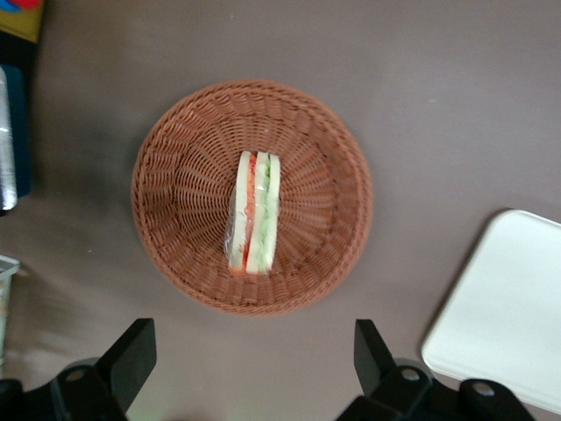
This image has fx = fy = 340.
In this photo, is the gripper on the left or the right side of the sandwich? right
is the basket at column 184, row 180 too far away for the fingertips if they can only reach 820 mm? no
